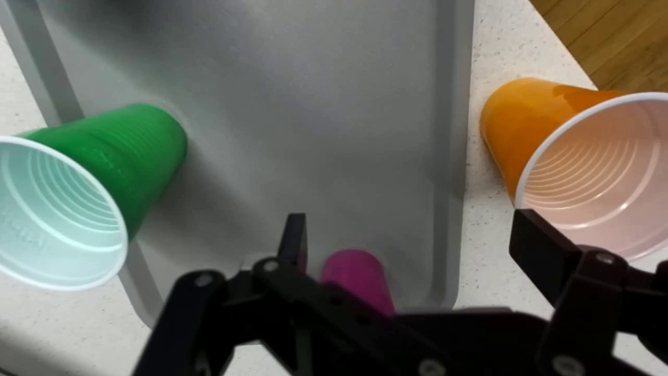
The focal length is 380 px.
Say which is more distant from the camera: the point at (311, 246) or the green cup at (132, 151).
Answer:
That's the point at (311, 246).
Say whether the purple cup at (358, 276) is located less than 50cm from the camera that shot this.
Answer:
yep
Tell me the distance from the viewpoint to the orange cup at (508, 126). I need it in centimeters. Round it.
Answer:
Estimated at 22cm.
